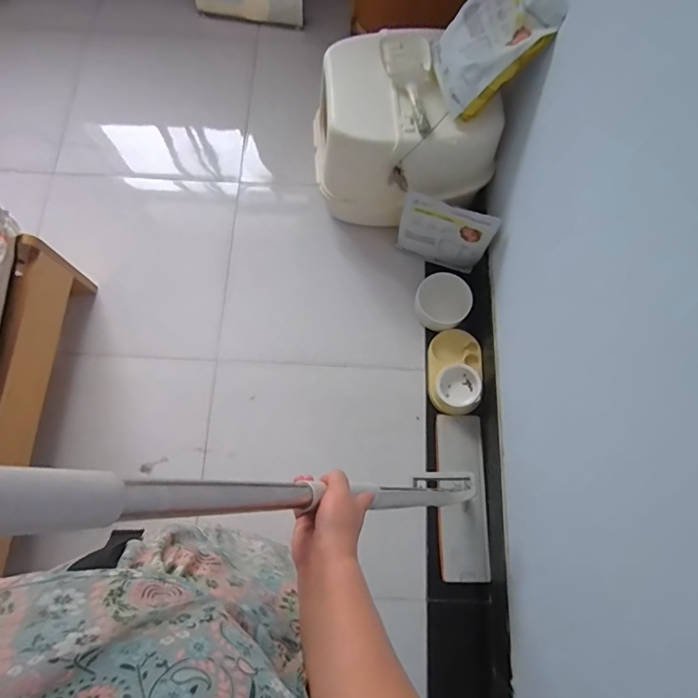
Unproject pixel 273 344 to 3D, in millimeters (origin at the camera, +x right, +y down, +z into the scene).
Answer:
(-235, -13, 1462)

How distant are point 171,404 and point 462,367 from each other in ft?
2.77

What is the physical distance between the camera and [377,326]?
1456 mm

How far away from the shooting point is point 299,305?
1492 mm

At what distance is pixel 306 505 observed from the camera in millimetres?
453

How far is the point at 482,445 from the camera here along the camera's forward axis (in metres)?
1.31

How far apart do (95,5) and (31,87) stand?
38.1 centimetres

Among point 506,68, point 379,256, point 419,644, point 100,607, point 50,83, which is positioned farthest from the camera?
point 50,83

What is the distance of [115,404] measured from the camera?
1348 millimetres

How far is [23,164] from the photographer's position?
176.5 cm

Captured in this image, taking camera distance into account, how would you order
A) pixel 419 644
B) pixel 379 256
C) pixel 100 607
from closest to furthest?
pixel 100 607 < pixel 419 644 < pixel 379 256

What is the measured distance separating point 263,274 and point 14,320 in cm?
66.9

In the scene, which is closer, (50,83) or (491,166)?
(491,166)

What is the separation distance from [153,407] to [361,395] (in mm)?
608

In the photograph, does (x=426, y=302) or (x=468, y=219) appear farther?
(x=426, y=302)

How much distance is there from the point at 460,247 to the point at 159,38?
1468 millimetres

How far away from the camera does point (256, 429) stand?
1.38 meters

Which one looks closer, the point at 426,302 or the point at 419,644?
the point at 419,644

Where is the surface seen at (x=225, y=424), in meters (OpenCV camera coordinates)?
(-0.363, 0.222, 1.381)

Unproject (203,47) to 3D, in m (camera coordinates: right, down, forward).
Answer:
(-0.583, -1.210, 1.887)

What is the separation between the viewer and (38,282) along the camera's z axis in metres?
1.18

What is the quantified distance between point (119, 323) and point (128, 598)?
50.32 inches

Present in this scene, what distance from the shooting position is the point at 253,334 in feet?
4.76
